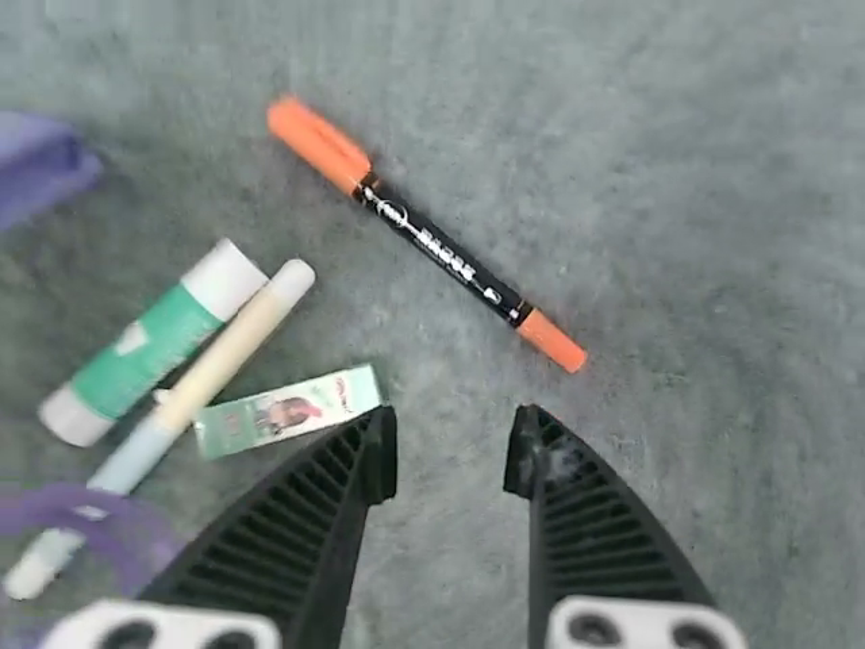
length of the green glue stick: 8.1 centimeters
the green glue stick width (real): 1.9 centimeters
range to the pale pen: 20.3 centimeters
the small flat eraser box aperture needed: 1.7 centimeters
the small flat eraser box tip-to-tip length: 5.9 centimeters
